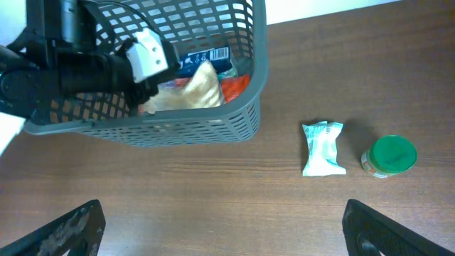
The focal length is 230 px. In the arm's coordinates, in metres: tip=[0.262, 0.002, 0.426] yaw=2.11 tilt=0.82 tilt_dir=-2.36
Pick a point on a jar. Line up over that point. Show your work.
Jar: at (389, 158)
Going straight down, the gripper lands at: (277, 213)
Error right in the picture ≈ 0.203 m
Error up in the picture ≈ 0.090 m
Picture right, in the arm's axes = (cos(yaw), sin(yaw)) = (cos(2.11), sin(2.11)) = (-0.513, 0.858)
Picture up, in the arm's axes = (-sin(yaw), cos(yaw)) = (-0.858, -0.513)
Move = error right · picture right + error up · picture up = 0.203 · (-0.513, 0.858) + 0.090 · (-0.858, -0.513) = (-0.181, 0.128) m
New position = tip + move = (0.262, 0.002) + (-0.181, 0.128) = (0.081, 0.130) m
Length of the move = √((-0.181)² + 0.128²) = 0.222 m
Already lined up (within 0.02 m)? 0.222 ≥ 0.02, so no
